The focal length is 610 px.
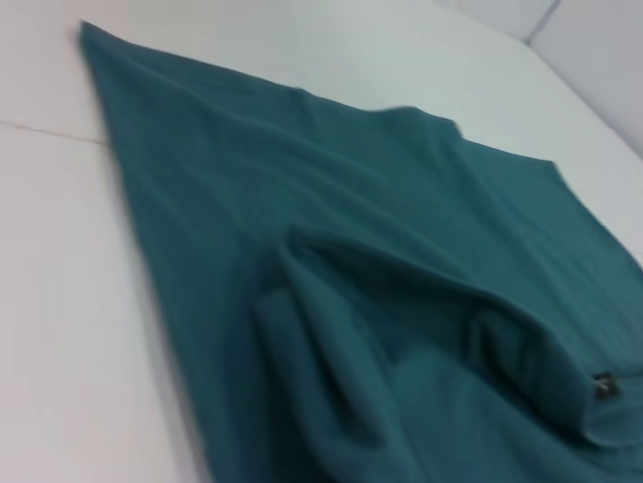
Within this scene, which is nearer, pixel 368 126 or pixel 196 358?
pixel 196 358

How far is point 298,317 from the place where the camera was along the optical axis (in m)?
0.301

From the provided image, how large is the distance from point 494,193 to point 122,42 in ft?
1.112

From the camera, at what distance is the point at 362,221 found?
1.358ft

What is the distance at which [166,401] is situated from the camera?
0.248 metres

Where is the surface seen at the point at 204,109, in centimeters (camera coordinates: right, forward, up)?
(-7.6, 42.1, 9.4)

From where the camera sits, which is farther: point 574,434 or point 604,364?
point 604,364

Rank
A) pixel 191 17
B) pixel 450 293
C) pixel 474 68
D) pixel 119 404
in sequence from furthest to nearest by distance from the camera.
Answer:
pixel 474 68
pixel 191 17
pixel 450 293
pixel 119 404

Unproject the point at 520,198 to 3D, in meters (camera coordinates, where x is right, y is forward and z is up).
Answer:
(0.197, 0.591, 0.045)

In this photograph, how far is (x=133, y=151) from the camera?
0.352 meters

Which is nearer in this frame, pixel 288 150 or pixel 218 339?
pixel 218 339

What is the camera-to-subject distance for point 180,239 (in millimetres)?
318

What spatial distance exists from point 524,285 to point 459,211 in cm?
8.1

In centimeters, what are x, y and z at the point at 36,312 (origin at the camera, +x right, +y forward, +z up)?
(-11.3, 25.0, -2.7)

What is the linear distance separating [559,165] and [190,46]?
1.519ft

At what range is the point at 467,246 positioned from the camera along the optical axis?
18.42 inches

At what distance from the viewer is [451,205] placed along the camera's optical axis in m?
0.505

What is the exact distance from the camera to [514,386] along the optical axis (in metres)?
0.355

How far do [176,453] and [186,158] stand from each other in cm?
19.2

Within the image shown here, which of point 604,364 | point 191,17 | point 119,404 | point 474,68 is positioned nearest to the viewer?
point 119,404

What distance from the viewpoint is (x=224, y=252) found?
12.85 inches

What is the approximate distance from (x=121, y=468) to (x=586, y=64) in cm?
109.1

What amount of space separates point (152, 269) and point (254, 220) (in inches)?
3.18
